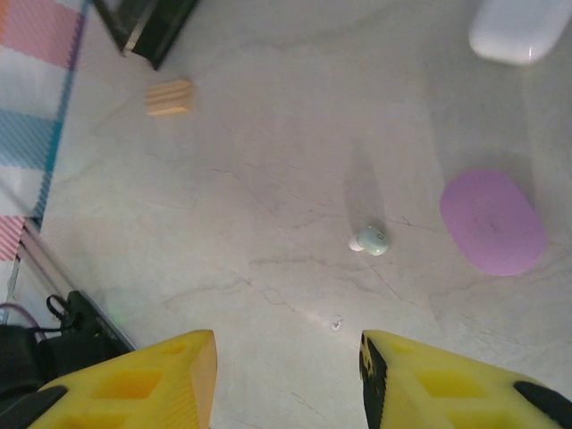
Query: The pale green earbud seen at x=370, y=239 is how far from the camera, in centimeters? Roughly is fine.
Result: About 25 cm
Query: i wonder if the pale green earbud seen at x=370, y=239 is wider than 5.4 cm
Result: No
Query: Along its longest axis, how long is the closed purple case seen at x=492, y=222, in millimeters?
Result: About 59 mm
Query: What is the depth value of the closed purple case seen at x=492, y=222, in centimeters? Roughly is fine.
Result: About 18 cm
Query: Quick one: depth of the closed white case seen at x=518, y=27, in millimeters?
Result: About 185 mm
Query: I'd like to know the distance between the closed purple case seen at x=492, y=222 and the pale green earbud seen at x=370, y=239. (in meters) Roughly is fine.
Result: About 0.08 m
